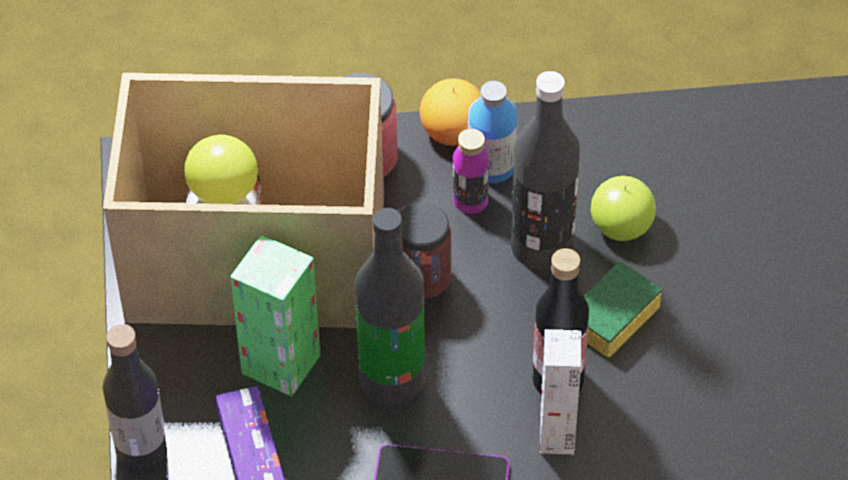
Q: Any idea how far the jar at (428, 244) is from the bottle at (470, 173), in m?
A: approx. 0.14m
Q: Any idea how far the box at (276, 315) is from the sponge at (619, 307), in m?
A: approx. 0.42m
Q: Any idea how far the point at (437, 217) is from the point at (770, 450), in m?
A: approx. 0.47m
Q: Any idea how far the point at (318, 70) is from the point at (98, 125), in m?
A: approx. 0.37m
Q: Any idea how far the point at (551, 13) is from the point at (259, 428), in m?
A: approx. 1.54m
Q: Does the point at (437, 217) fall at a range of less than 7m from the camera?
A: yes
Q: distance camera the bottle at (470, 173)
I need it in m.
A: approx. 2.96m
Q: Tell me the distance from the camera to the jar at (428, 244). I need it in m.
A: approx. 2.86m
